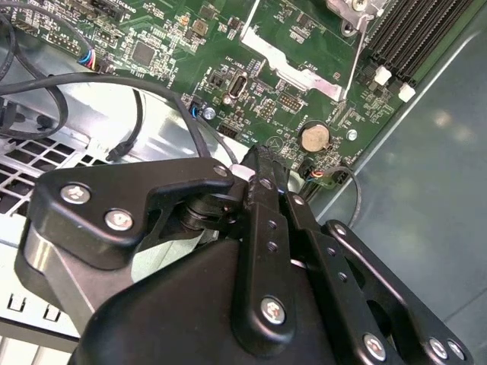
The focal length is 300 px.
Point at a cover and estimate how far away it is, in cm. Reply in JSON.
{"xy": [289, 70], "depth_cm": 19.1}
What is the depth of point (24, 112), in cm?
20.9
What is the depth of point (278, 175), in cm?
14.6
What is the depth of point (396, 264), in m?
0.160
